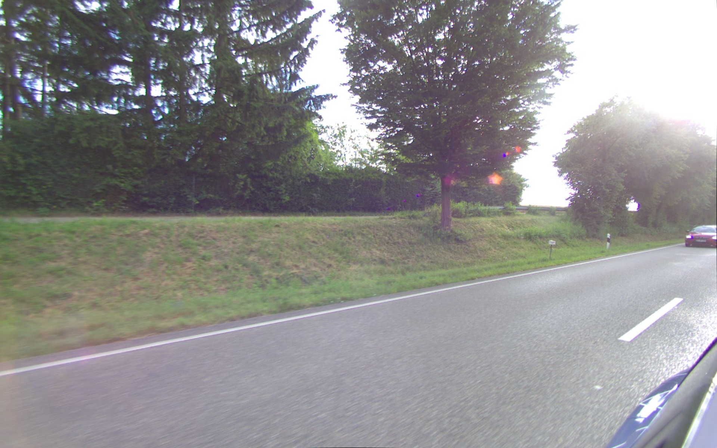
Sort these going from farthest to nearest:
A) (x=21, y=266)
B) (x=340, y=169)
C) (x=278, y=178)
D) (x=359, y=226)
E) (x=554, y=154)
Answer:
(x=554, y=154), (x=340, y=169), (x=278, y=178), (x=359, y=226), (x=21, y=266)

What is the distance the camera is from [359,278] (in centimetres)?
1042

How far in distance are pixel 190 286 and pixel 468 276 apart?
683cm

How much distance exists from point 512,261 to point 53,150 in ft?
54.5

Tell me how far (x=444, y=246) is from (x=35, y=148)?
591 inches

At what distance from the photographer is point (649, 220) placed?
42.3 meters

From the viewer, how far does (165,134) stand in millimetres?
13971

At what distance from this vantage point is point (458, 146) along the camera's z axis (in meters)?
14.8

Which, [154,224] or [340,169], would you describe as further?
[340,169]

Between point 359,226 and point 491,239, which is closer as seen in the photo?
point 359,226

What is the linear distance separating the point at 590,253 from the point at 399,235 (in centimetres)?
1049

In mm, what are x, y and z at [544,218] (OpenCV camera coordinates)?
(13471, -108, 26202)

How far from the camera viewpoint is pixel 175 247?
30.4 feet

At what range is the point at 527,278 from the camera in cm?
961

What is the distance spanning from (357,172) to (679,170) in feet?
114

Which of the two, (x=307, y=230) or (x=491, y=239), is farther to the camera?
(x=491, y=239)

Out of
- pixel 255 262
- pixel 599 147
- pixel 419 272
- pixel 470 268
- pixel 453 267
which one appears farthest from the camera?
pixel 599 147

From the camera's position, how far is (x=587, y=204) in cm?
2873

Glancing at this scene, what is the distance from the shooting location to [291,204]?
18.6m

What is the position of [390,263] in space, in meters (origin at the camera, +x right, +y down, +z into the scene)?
(1.23, 1.41, 12.48)

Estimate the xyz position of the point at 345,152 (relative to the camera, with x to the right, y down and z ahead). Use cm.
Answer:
(-104, -786, 4482)

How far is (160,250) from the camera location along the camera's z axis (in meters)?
8.92

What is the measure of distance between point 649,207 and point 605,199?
18.3 metres
